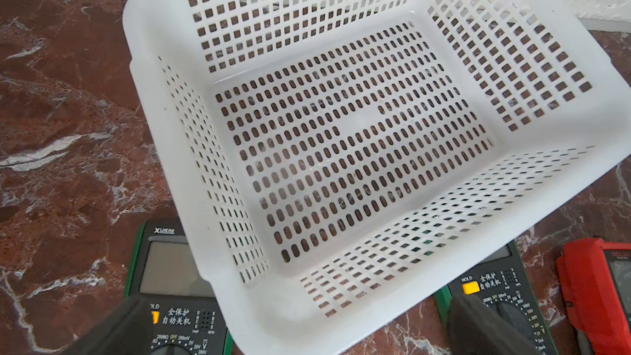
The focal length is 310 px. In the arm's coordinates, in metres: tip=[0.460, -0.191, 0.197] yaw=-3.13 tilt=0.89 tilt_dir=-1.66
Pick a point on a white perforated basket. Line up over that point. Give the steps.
White perforated basket: at (385, 103)
Where the gripper would land: (274, 297)
Gap right in the image ≈ 0.117 m
Gap up in the image ≈ 0.174 m
Image right, in the arm's axes = (cos(yaw), sin(yaw)) = (cos(-3.13), sin(-3.13)) = (-1.000, -0.012)
Image up, in the arm's axes = (-sin(yaw), cos(yaw)) = (0.012, -1.000)
Move = gap right · image right + gap up · image up = 0.117 · (-1.000, -0.012) + 0.174 · (0.012, -1.000) = (-0.115, -0.175) m
New position = tip + move = (0.460, -0.191) + (-0.115, -0.175) = (0.345, -0.366) m
Length of the move = √((-0.115)² + (-0.175)²) = 0.209 m
Lined up to begin with (within 0.02 m)? 0.209 ≥ 0.02, so no
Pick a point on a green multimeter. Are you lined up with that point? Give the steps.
Green multimeter: at (192, 346)
Where the gripper would land: (274, 297)
Gap right in the image ≈ -0.054 m
Gap up in the image ≈ -0.030 m
Image right, in the arm's axes = (cos(yaw), sin(yaw)) = (cos(-3.13), sin(-3.13)) = (-1.000, -0.012)
Image up, in the arm's axes = (-sin(yaw), cos(yaw)) = (0.012, -1.000)
Move = gap right · image right + gap up · image up = -0.054 · (-1.000, -0.012) + (-0.030) · (0.012, -1.000) = (0.054, 0.031) m
New position = tip + move = (0.460, -0.191) + (0.054, 0.031) = (0.514, -0.160) m
Length of the move = √(0.054² + 0.031²) = 0.062 m
Lined up (within 0.02 m)? 0.062 ≥ 0.02, so no
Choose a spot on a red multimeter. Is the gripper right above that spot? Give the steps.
Red multimeter: at (627, 290)
Where the gripper would land: (274, 297)
Gap right in the image ≈ 0.293 m
Gap up in the image ≈ 0.002 m
Image right, in the arm's axes = (cos(yaw), sin(yaw)) = (cos(-3.13), sin(-3.13)) = (-1.000, -0.012)
Image up, in the arm's axes = (-sin(yaw), cos(yaw)) = (0.012, -1.000)
Move = gap right · image right + gap up · image up = 0.293 · (-1.000, -0.012) + 0.002 · (0.012, -1.000) = (-0.293, -0.006) m
New position = tip + move = (0.460, -0.191) + (-0.293, -0.006) = (0.167, -0.197) m
Length of the move = √((-0.293)² + (-0.006)²) = 0.293 m
Lined up (within 0.02 m)? 0.293 ≥ 0.02, so no
